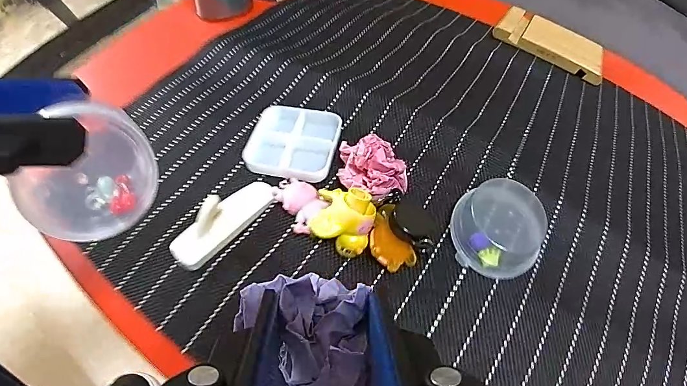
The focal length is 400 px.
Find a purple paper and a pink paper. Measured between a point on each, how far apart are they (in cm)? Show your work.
Purple paper: pixel (325, 376), depth ≈ 11.4 cm
Pink paper: pixel (372, 168), depth ≈ 23.2 cm
Gap across the image ≈ 7.9 cm
Depth gap = 23.2 − 11.4 = 11.8 cm
Total distance = √(gap across the image² + depth gap²) = √(7.9² + 11.8²) = 14.2 cm
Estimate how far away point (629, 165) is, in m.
0.265
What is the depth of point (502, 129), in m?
0.286
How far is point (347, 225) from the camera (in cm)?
21.0
